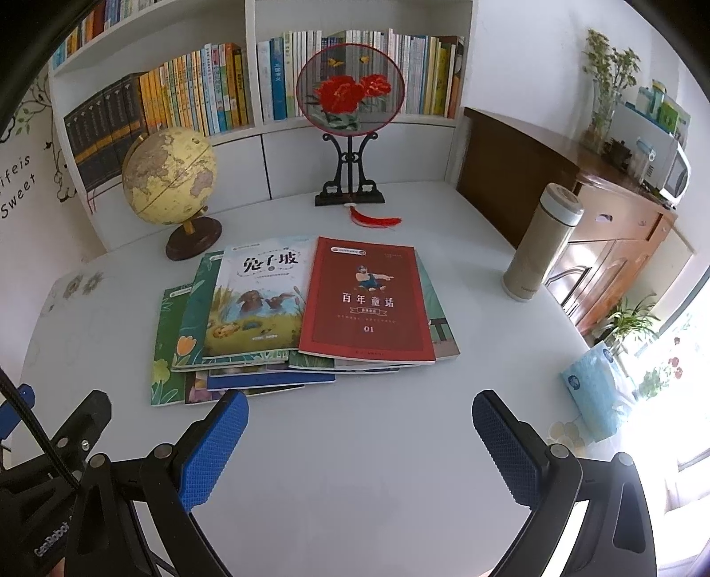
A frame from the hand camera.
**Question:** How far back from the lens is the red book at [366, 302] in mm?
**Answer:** around 372 millimeters

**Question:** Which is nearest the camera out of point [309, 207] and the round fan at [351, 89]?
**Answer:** the round fan at [351, 89]

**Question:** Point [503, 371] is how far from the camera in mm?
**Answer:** around 338 millimeters

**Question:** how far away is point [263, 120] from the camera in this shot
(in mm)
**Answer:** around 457 millimeters

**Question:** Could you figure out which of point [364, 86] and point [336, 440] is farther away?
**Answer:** point [364, 86]

